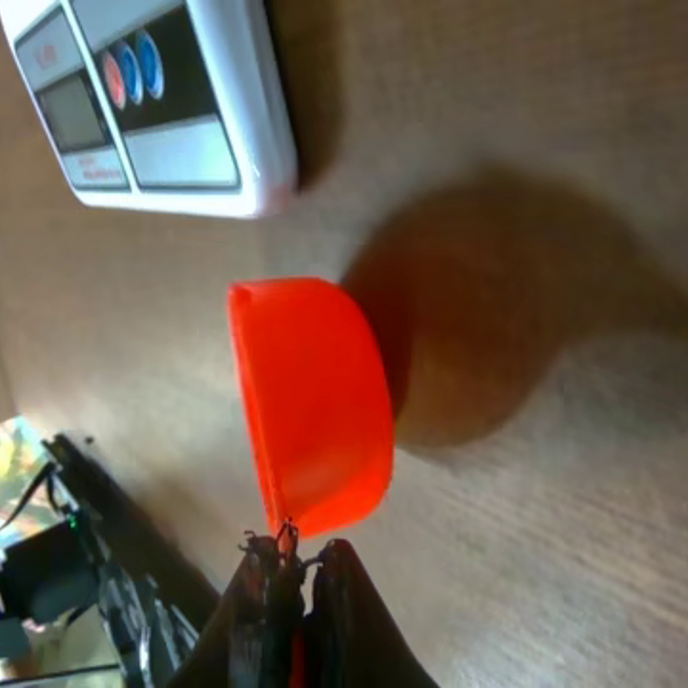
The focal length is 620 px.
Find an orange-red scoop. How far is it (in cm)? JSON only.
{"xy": [316, 400], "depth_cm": 11.8}
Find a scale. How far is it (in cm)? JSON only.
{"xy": [151, 79], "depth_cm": 15.5}
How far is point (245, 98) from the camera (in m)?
0.13
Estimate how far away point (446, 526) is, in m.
0.15
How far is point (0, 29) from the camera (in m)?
0.32
